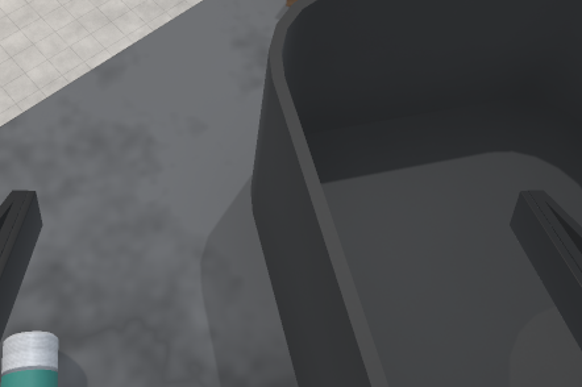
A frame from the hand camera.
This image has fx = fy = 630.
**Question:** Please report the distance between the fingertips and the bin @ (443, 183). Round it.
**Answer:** approximately 5in

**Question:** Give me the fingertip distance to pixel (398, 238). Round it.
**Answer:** approximately 4in

